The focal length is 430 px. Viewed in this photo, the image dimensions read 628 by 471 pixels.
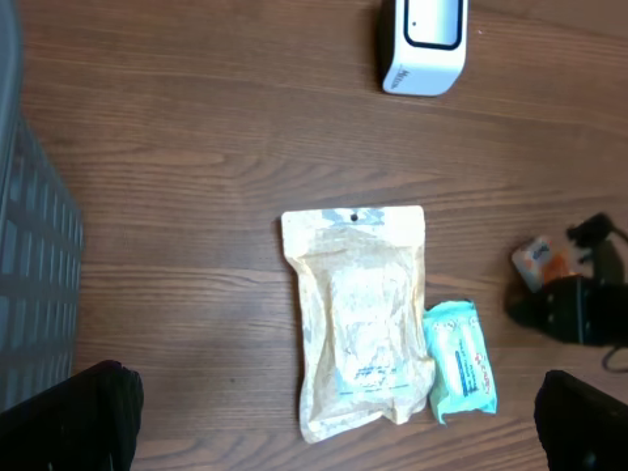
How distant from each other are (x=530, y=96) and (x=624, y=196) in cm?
19.7

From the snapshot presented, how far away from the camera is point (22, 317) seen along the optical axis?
234 mm

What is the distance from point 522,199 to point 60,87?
1.784 ft

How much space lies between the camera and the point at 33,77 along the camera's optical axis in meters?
0.43

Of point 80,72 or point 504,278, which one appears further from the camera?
point 504,278

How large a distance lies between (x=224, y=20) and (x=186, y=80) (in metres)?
0.09

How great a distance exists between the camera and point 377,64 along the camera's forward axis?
1.717 feet

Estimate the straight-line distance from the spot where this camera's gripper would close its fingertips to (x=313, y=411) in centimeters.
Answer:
34.6

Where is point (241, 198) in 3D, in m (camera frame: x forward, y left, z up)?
(0.457, 0.076, 0.040)

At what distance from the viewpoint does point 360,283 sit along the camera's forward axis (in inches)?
17.15

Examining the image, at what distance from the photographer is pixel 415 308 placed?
444mm

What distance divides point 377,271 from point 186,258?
19.5 centimetres

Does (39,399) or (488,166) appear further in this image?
(488,166)

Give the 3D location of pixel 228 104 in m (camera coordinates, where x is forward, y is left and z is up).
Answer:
(0.473, 0.094, 0.145)

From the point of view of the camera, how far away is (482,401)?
446mm

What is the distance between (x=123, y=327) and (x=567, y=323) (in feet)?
1.41

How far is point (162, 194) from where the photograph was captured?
0.44 meters

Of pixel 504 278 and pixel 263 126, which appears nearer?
pixel 263 126

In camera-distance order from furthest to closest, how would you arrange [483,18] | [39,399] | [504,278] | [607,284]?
[483,18] → [504,278] → [607,284] → [39,399]

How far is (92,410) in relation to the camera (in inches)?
3.29

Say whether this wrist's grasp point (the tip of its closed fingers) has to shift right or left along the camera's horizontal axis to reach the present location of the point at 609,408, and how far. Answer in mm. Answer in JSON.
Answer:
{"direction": "right", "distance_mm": 48}

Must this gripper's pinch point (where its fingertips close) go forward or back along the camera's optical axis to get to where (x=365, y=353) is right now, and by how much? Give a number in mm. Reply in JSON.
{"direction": "forward", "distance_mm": 328}

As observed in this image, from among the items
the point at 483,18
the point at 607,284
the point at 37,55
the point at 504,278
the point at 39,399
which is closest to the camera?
the point at 39,399

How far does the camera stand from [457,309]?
0.47 meters

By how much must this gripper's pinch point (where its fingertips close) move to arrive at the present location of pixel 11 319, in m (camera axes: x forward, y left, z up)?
(0.120, 0.153, -0.008)

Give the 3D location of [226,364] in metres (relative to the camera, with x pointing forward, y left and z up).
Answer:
(0.424, 0.085, -0.128)

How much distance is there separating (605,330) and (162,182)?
1.502ft
